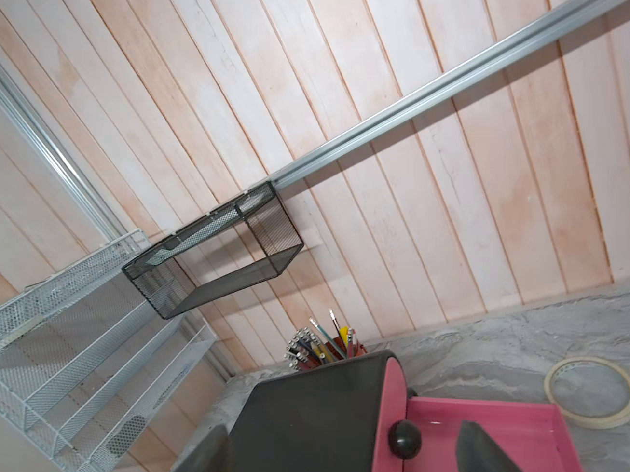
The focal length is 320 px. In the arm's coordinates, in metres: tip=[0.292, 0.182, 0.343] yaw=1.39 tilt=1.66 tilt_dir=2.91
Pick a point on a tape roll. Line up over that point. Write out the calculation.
Tape roll: pixel (590, 391)
Where the gripper would land: below the picture
Gap right in the picture: about 0.161 m
Gap up in the picture: about 0.255 m
Picture right, in the arm's axes = (cos(yaw), sin(yaw)) = (cos(1.39), sin(1.39)) = (0.180, 0.984)
Picture up, in the arm's axes = (-sin(yaw), cos(yaw)) = (-0.984, 0.180)
Move = gap right * picture right + gap up * picture up = 0.161 * (0.180, 0.984) + 0.255 * (-0.984, 0.180) = (-0.222, 0.204) m
New position = tip + move = (0.292, 0.182) + (-0.222, 0.204) = (0.070, 0.386) m
Distance to move = sqrt((-0.222)^2 + 0.204^2) = 0.301 m
Lined up to begin with (within 0.02 m)? 0.301 >= 0.02, so no
